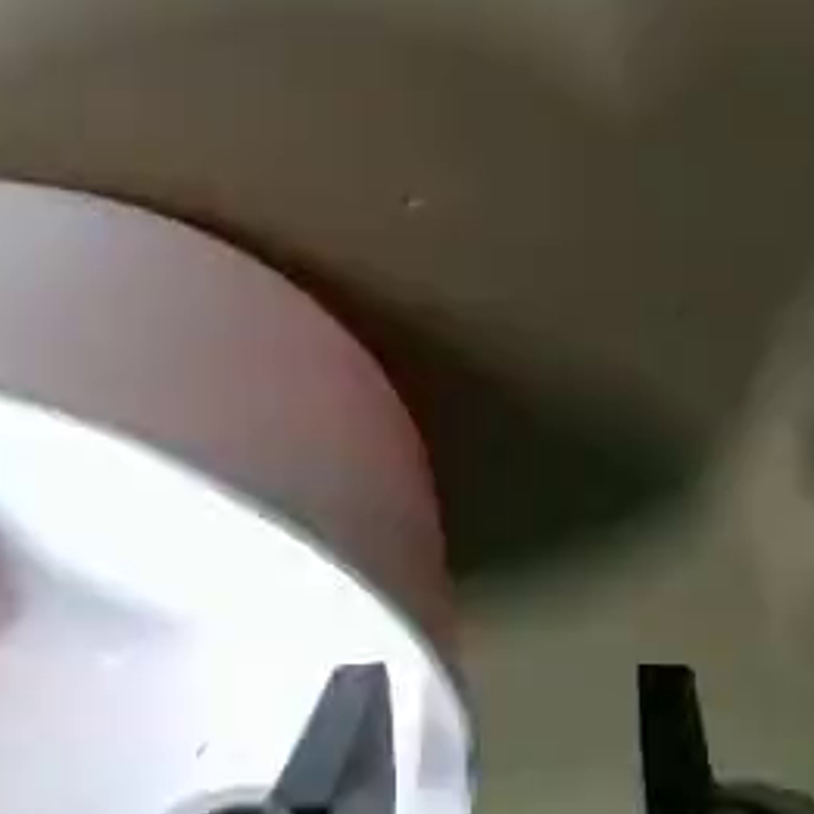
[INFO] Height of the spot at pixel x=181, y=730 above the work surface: 17 millimetres
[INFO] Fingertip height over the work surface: 32 millimetres
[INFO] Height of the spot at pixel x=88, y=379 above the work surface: 39 millimetres
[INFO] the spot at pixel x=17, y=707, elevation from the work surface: 16 millimetres
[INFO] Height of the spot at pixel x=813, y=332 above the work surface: 0 millimetres
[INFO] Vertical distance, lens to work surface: 116 millimetres
